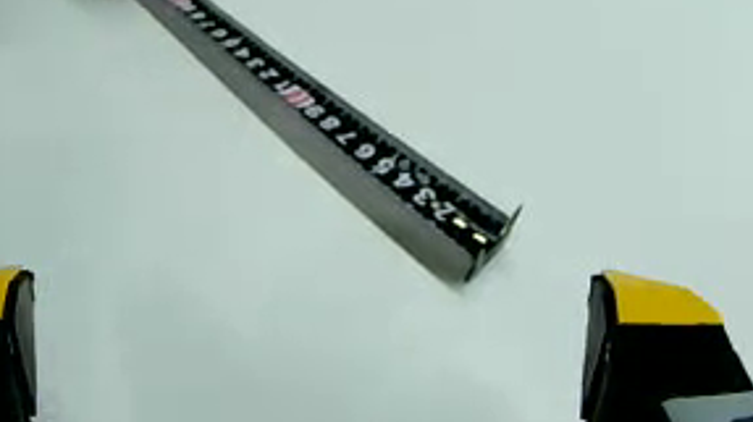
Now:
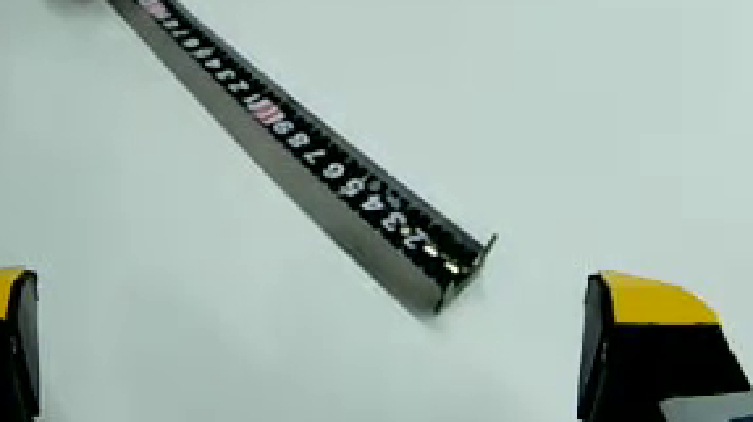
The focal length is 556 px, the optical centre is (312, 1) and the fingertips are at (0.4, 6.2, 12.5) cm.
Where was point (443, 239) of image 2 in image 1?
[471, 212]
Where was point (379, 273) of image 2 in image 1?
[410, 245]
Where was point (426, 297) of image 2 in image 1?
[456, 266]
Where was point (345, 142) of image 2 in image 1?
[374, 125]
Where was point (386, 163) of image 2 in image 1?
[413, 145]
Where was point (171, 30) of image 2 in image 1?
[198, 21]
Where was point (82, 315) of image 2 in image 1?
[90, 309]
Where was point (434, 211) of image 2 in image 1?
[461, 185]
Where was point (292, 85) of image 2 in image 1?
[318, 72]
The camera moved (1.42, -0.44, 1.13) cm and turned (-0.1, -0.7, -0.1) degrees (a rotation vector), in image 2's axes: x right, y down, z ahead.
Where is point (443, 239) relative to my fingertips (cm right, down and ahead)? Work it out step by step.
Match in image 1: (471, 212)
Lens distortion: too large to triangulate
Estimated depth ≈ 16.4 cm
Right of the camera ≈ 4.2 cm
Down from the camera ≈ 7.7 cm
From the fingertips = (right, down, depth) − fingertips = (4.2, 7.7, 16.4) − (0.4, 6.2, 12.5) = (3.8, 1.5, 3.9) cm
Is that point where the fingertips would close? no
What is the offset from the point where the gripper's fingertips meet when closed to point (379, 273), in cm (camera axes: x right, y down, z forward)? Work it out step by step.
Match in image 1: (410, 245)
Lens distortion: noticeable, but triangulation still works here
Corrected for the turn = (410, 245) rotated by (0.1, 0.7, 0.1) degrees = (417, 245)
Parallax in x = 417 − 379 = 38 px
Pixels from centre = 417 − 312 = 105 px
Depth = (focal length × move right − pixels from centre × move ahead) / parallax = (556 × 1.42 − 105 × 1.13) / 38 = (789.52 − 118.65) / 38 = 670.87 / 38 = 17.7 cm
Right of the camera ≈ 2.3 cm
Down from the camera ≈ 9.5 cm
From the fingertips = (right, down, depth) − fingertips = (2.3, 9.5, 17.7) − (0.4, 6.2, 12.5) = (1.9, 3.3, 5.2) cm
Is that point where the fingertips would close? no
